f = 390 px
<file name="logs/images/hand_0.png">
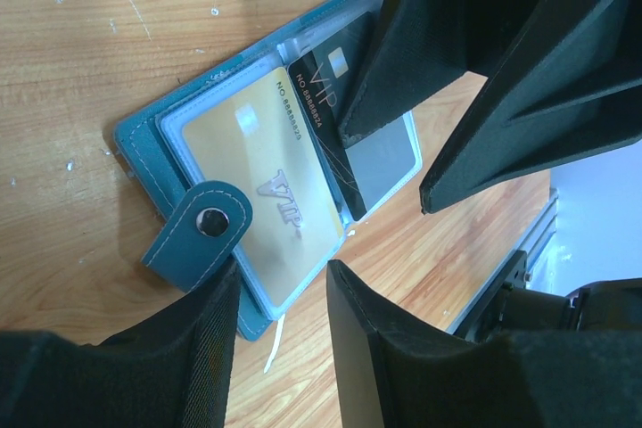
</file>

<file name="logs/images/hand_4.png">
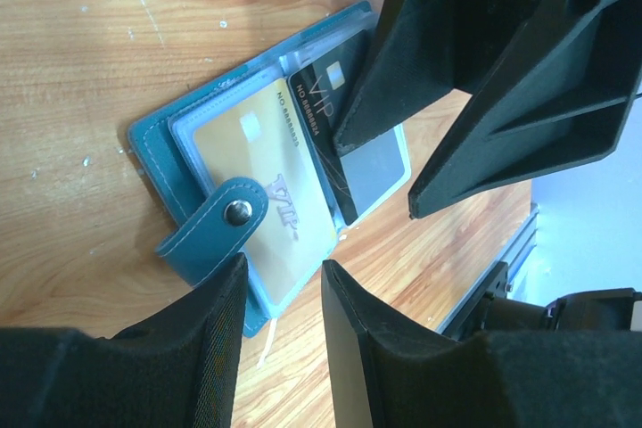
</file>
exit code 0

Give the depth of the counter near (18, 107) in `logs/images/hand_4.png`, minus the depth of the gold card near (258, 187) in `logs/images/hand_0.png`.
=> -1.8 inches
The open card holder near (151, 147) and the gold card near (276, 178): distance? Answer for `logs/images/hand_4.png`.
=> 2.2 inches
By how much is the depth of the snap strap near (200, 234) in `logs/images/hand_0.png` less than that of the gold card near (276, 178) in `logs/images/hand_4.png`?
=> 1.5 inches
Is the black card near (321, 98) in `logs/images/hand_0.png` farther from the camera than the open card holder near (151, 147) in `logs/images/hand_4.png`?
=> Yes
